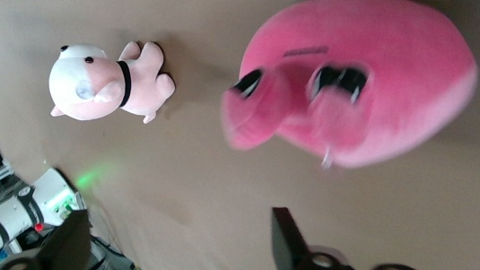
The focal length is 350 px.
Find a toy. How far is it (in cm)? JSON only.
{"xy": [358, 76], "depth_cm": 20.4}
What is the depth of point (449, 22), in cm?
27.9
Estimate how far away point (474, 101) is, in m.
0.314
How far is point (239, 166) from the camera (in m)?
0.567
